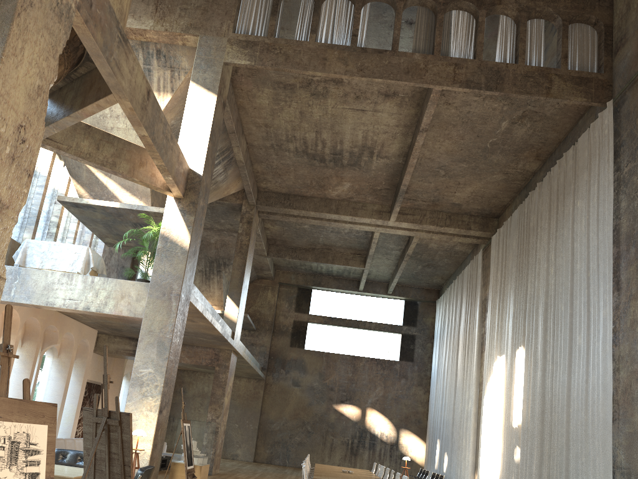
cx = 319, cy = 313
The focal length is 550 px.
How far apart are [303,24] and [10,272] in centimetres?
798

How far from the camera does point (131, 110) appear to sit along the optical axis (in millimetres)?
7784

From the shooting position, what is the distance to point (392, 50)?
37.3 ft

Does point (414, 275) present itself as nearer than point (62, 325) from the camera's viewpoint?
No

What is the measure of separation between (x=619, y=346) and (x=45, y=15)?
9.68 meters

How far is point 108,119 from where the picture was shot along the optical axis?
12.6 m

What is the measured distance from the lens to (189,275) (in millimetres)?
10690

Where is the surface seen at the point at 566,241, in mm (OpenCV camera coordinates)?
(5472, -1602, 12099)

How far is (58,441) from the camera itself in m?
13.2

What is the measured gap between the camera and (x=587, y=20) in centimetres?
1172

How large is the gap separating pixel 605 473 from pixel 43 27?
9.97 m

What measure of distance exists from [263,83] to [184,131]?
113 inches

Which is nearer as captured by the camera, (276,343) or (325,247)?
(325,247)

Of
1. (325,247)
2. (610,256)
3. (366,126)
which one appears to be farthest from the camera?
(325,247)

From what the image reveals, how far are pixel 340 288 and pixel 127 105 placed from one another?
20.1m

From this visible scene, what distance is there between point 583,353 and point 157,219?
390 inches

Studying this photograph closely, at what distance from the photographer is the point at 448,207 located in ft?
59.0

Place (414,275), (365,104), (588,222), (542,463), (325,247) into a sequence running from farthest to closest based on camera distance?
(414,275) → (325,247) → (365,104) → (542,463) → (588,222)

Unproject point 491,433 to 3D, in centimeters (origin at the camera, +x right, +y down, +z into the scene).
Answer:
(497, 344, 1575)

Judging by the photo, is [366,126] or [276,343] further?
[276,343]

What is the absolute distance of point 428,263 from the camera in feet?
77.5

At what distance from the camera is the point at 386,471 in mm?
13037

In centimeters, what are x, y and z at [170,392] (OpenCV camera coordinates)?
(-280, 149, 1034)
